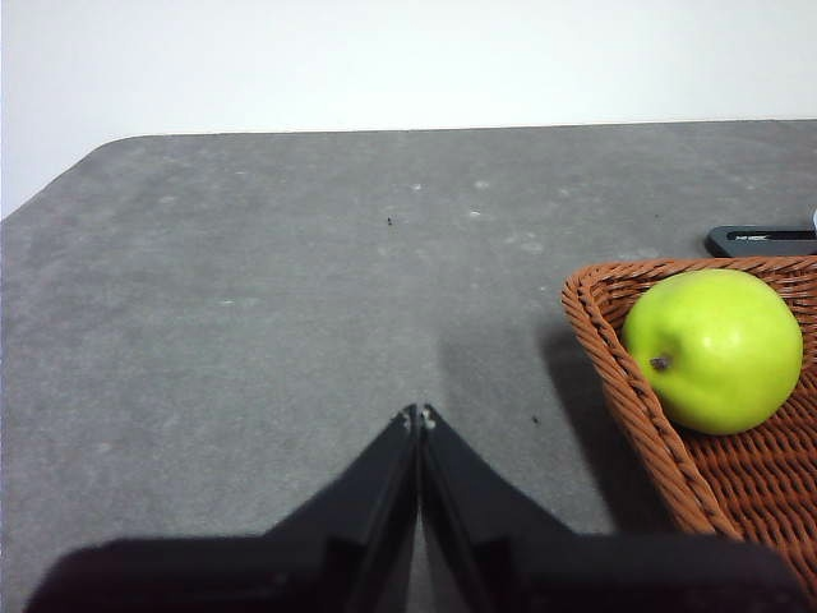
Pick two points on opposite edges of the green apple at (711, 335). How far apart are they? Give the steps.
Physical size ~ 7.1 cm
Edges: (675, 275), (763, 420)
Size in the image = sqrt((763 - 675)**2 + (420 - 275)**2) = 170 px
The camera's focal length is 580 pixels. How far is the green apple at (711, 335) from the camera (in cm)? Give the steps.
Distance from the camera = focal length * physical size / size in the image = 580 * 7.1 / 170 = 24.2 cm
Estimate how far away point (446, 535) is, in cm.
9.2
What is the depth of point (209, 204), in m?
0.548
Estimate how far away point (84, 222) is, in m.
0.517
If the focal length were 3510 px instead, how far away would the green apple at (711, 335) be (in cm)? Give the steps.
Distance from the camera = focal length * physical size / size in the image = 3510 * 7.1 / 170 = 146.6 cm
